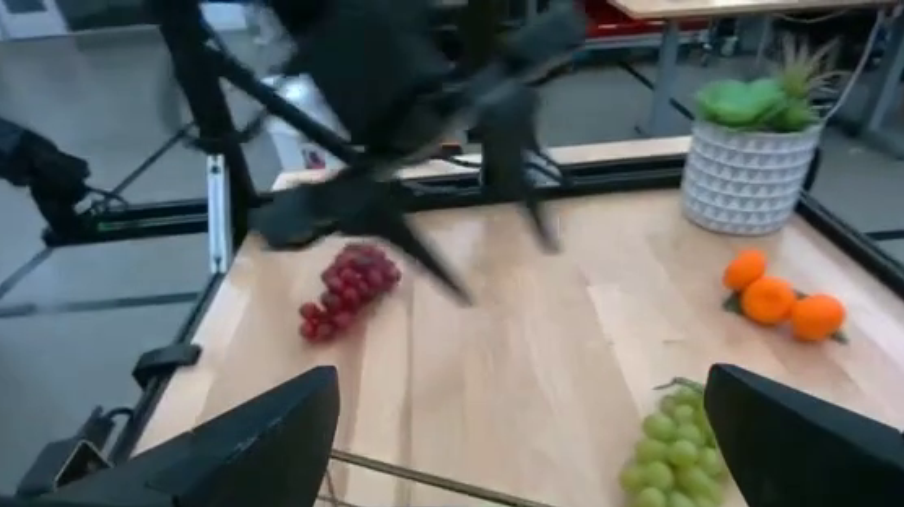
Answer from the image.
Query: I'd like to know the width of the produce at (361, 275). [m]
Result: Maybe 0.058 m.
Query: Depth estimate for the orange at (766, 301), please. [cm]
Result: 48.7 cm.
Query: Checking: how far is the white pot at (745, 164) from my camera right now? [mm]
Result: That's 578 mm.
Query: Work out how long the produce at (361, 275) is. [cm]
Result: I make the produce at (361, 275) about 12.5 cm.
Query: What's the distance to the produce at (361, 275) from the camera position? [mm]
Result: 549 mm from the camera.
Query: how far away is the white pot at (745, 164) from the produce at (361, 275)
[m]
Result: About 0.436 m apart.
